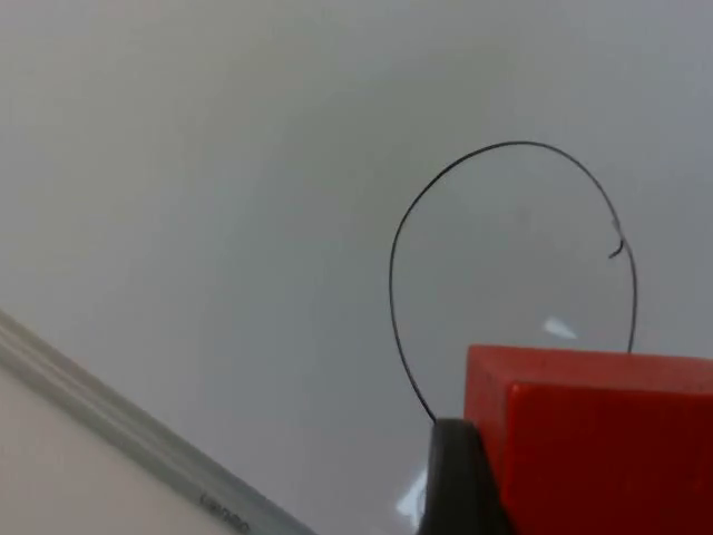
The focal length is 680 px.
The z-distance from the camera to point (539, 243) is 0.24 metres.
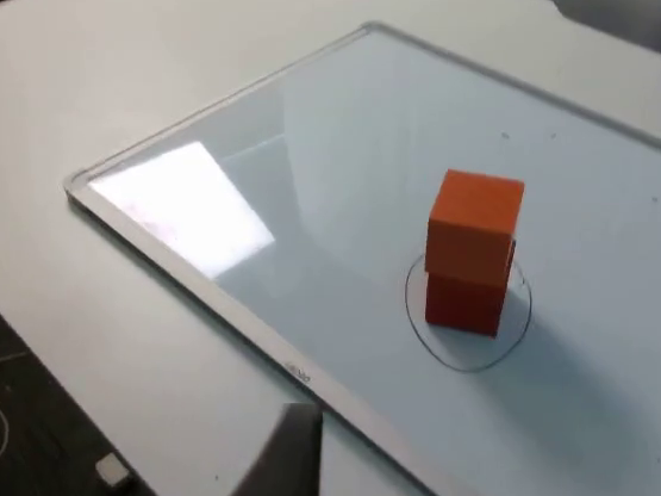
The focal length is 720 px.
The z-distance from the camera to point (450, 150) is 0.64 metres.
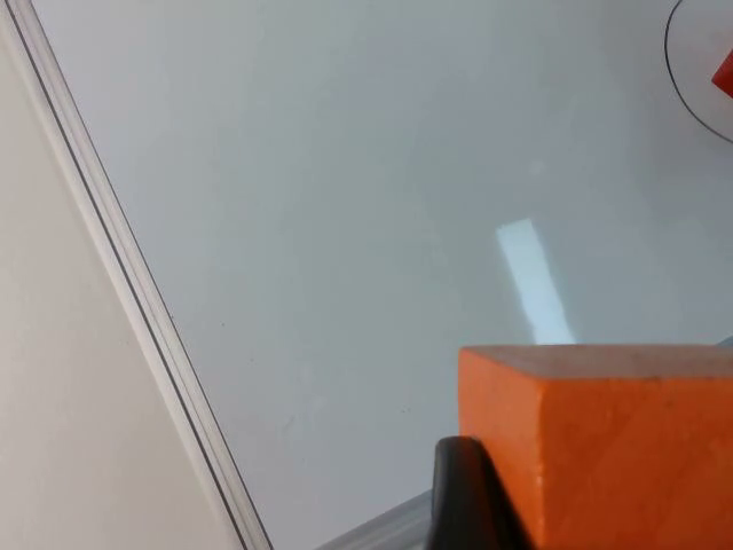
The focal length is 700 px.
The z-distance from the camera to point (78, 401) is 0.33 metres.
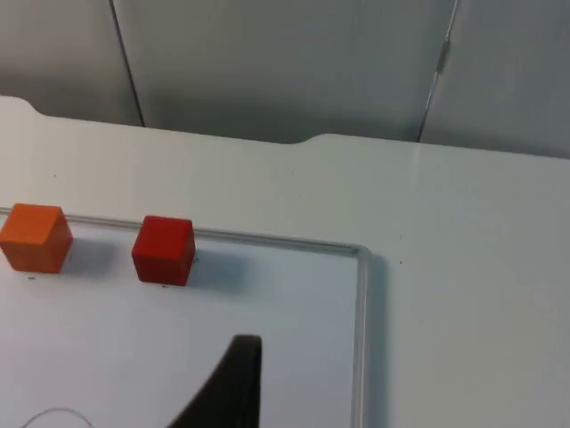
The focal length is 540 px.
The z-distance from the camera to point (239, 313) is 0.55 metres.
